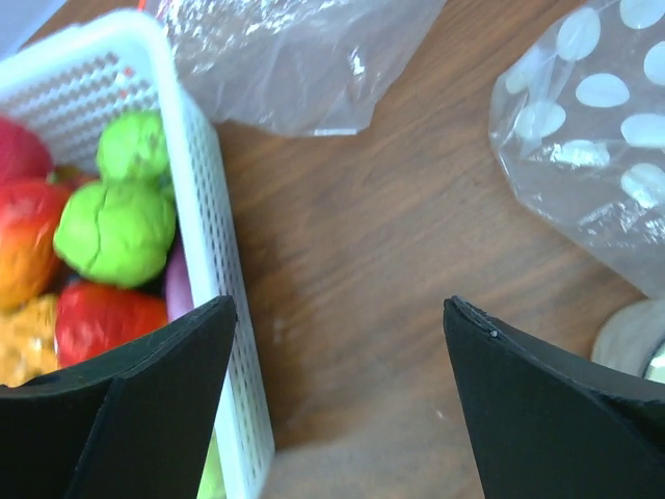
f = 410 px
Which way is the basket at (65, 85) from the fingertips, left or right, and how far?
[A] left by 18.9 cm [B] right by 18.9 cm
A
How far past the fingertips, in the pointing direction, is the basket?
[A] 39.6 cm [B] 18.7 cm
B
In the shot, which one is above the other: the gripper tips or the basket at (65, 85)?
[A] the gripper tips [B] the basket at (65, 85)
B
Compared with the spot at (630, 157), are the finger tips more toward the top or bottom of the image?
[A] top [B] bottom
B
